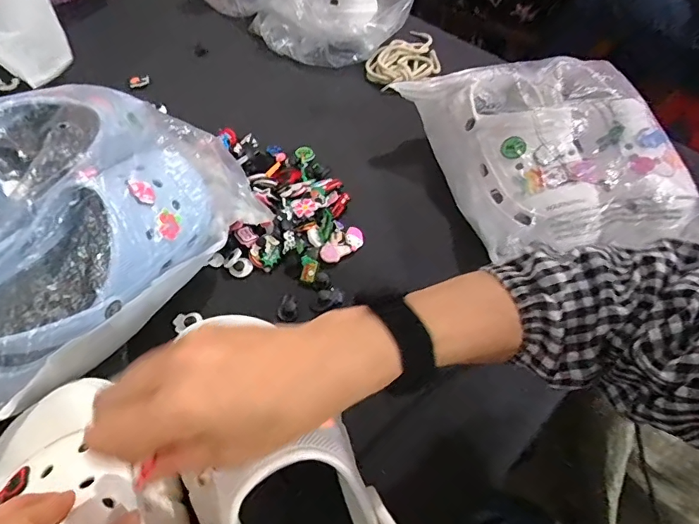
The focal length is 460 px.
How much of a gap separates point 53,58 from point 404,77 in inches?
19.08

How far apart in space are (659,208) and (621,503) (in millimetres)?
492

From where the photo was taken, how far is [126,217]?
0.360 meters

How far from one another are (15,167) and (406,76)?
0.514 metres

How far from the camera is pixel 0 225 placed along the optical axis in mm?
330

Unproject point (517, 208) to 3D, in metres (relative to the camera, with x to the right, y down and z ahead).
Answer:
(0.167, -0.053, 0.460)

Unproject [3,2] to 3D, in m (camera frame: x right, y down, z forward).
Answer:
(-0.458, -0.343, 0.602)

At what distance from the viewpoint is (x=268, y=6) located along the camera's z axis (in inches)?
29.34

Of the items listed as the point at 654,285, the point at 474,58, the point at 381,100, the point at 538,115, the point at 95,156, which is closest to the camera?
the point at 654,285

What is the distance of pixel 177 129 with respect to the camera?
45.2cm

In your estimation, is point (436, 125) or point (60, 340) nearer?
point (60, 340)

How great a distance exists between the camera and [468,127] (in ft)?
1.727

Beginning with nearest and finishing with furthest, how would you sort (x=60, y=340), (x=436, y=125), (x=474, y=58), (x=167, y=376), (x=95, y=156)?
1. (x=167, y=376)
2. (x=60, y=340)
3. (x=95, y=156)
4. (x=436, y=125)
5. (x=474, y=58)

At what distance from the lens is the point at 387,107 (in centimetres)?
66.3

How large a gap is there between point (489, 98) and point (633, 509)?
635 millimetres

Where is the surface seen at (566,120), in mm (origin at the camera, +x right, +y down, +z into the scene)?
(220, -144, 471)

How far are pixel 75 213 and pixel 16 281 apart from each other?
0.199 feet

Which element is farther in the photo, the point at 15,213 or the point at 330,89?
the point at 330,89

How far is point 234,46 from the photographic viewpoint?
0.725m

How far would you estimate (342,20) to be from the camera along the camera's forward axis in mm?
689

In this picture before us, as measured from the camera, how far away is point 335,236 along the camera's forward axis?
1.649ft

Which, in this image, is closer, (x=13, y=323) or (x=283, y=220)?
(x=13, y=323)

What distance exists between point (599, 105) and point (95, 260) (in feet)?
1.617
